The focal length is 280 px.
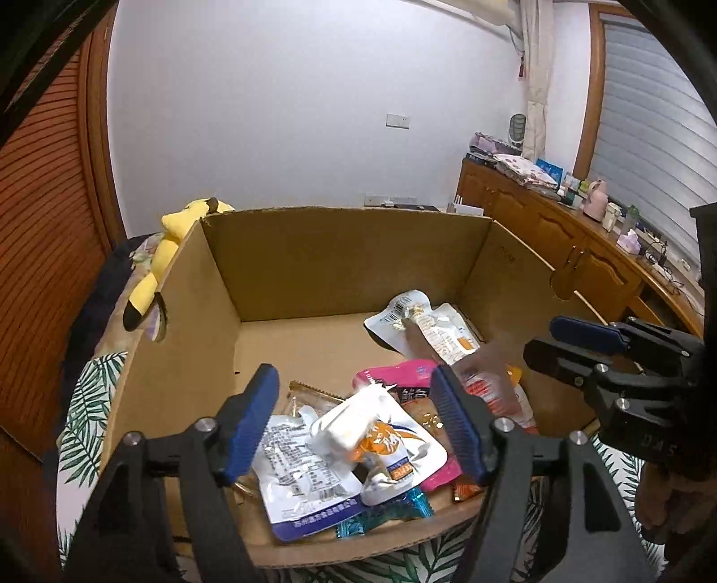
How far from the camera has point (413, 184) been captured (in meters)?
1.92

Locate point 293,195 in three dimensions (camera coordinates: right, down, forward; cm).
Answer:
(-42.5, -69.3, 174.5)

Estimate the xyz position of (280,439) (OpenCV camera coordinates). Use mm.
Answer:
(-50, 94, 161)

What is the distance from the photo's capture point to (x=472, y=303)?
0.32m

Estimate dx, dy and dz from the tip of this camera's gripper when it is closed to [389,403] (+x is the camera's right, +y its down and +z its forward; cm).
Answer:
(2.5, 4.5, 6.5)

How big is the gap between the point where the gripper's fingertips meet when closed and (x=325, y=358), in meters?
0.14

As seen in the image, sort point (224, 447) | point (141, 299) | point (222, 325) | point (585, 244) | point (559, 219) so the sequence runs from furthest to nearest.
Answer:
point (559, 219) → point (585, 244) → point (141, 299) → point (222, 325) → point (224, 447)

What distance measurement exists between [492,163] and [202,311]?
1.97 m

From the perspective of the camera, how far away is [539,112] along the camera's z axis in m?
1.26

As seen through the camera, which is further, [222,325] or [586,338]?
[222,325]

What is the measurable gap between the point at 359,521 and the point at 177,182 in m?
1.96

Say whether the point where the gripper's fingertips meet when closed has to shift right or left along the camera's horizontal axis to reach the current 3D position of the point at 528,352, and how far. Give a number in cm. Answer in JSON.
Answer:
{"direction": "right", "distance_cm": 9.6}

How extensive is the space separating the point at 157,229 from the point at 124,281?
124.3cm

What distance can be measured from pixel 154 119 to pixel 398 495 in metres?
2.00

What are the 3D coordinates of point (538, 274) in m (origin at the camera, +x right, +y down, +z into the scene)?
(0.173, -0.022, 0.219)

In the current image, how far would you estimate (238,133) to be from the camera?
136.2 cm

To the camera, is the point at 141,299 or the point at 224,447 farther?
the point at 141,299

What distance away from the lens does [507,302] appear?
0.860ft

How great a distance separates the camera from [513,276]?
0.25 m

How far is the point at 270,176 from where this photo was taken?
161.3 cm

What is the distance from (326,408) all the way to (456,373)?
0.345 ft

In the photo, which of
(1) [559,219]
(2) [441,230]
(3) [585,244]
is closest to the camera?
(2) [441,230]

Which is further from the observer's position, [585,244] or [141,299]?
[585,244]

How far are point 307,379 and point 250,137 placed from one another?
1.69 meters

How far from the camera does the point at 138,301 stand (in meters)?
0.52

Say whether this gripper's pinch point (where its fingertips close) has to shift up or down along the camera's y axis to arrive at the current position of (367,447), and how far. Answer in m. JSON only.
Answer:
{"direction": "down", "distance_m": 0.064}

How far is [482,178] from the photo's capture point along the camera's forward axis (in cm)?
169.4
